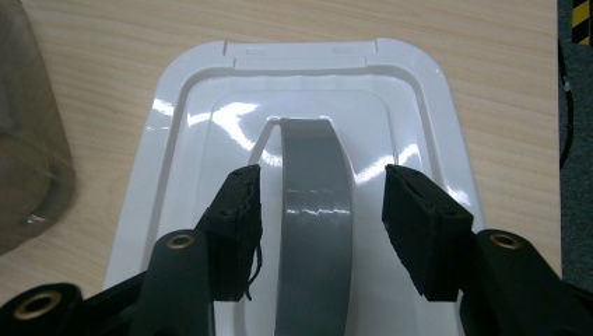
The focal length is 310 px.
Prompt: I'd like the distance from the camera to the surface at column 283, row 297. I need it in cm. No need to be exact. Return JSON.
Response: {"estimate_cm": 10}

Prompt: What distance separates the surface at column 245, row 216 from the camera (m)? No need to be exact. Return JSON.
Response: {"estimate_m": 0.08}

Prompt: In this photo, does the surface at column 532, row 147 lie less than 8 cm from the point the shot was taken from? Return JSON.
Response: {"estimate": false}

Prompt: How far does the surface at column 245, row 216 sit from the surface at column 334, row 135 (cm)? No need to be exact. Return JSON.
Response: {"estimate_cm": 7}

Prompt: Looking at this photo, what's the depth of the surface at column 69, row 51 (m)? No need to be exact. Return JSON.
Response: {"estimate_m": 0.20}

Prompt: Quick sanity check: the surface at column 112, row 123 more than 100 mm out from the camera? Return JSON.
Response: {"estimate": true}

